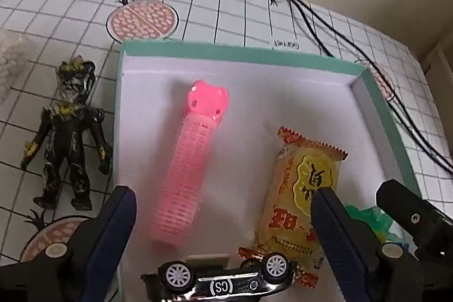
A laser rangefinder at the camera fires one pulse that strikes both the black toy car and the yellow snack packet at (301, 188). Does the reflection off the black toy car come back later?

no

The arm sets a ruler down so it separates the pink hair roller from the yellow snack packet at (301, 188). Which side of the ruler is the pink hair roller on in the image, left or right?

left

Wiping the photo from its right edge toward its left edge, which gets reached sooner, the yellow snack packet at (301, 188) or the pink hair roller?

the yellow snack packet

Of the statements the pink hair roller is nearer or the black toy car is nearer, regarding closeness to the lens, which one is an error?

the pink hair roller is nearer

